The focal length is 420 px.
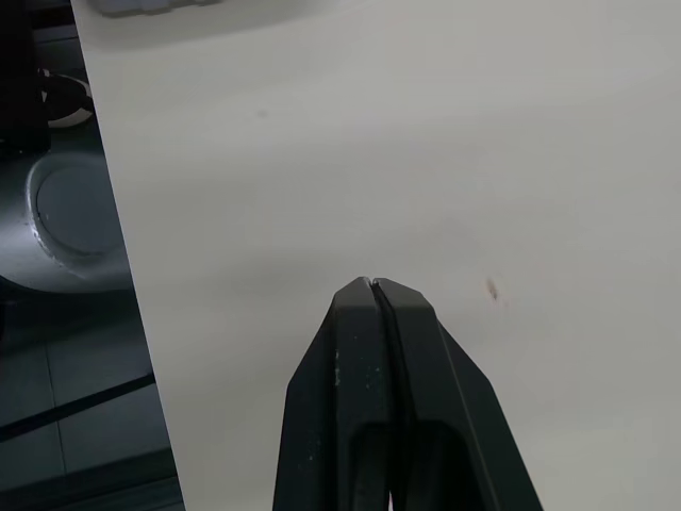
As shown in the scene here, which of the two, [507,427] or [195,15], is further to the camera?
[195,15]

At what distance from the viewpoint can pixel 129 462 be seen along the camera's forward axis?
0.78 m

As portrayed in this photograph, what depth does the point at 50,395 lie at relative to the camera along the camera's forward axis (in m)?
0.78

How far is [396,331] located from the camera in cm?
6.9

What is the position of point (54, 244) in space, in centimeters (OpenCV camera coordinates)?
(-19.5, -0.8, 27.9)

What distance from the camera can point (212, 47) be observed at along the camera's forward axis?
0.641 feet

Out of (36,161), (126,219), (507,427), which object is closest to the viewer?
(507,427)

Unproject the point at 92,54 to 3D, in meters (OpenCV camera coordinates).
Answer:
(-0.116, -0.094, 0.191)

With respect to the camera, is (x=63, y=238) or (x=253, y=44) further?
(x=63, y=238)

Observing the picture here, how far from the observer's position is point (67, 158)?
0.936ft

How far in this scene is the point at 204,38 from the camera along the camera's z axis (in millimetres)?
196

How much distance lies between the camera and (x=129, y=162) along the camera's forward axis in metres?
0.19

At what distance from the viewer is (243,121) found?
0.19 m

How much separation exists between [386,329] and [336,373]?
14 mm

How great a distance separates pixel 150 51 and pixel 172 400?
0.525 feet

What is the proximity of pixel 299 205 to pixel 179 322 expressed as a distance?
7.3 cm

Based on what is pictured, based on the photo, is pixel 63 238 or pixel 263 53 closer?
pixel 263 53

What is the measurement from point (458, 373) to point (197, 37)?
0.20 m

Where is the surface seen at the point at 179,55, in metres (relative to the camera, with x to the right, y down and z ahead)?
(-0.076, -0.095, 0.194)

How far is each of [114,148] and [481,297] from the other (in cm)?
18.1

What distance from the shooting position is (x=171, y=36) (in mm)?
195

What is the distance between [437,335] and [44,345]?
3.097 feet

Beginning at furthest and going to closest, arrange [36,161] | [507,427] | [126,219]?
[36,161], [126,219], [507,427]
